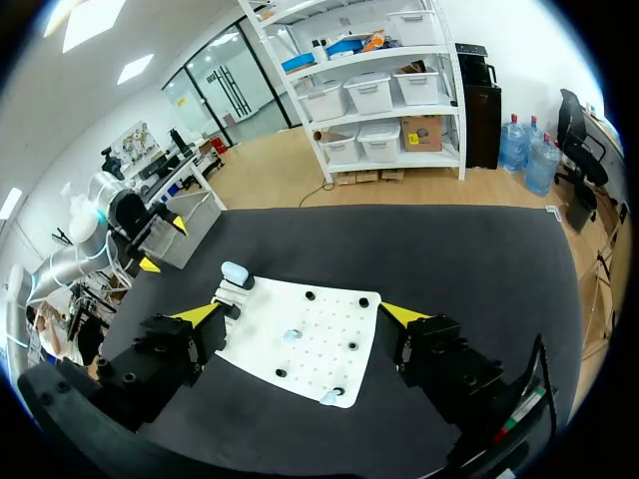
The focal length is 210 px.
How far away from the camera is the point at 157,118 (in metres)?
3.41

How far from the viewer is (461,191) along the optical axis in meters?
1.21

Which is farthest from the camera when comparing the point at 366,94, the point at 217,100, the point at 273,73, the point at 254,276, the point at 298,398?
the point at 217,100

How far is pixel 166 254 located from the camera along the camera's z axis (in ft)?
1.44

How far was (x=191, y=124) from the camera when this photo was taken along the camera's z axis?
13.069ft

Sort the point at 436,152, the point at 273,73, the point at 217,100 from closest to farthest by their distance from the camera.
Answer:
the point at 436,152
the point at 273,73
the point at 217,100

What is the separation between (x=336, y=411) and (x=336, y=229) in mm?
300

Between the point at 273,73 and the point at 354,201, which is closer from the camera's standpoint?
the point at 354,201

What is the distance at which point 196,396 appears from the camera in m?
0.24

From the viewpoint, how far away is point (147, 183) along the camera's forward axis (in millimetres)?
1668

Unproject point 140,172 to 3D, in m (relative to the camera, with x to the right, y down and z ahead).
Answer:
(-1.750, -0.641, 1.635)

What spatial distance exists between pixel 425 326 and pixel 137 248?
452mm

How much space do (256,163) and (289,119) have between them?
3.817ft

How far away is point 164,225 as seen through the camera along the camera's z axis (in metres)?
0.69

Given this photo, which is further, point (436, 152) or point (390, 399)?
point (436, 152)

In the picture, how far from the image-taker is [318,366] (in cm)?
22.8

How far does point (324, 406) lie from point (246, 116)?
14.147ft

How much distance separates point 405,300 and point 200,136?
5.23 m

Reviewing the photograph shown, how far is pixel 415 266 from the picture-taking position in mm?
274

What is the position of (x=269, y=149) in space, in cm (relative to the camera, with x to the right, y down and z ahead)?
(-59.5, -131.2, 308.3)

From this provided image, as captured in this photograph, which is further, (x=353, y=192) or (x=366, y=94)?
(x=353, y=192)

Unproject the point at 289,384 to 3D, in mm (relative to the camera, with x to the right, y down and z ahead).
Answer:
(-23, 195, 220)

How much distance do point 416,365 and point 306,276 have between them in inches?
11.10
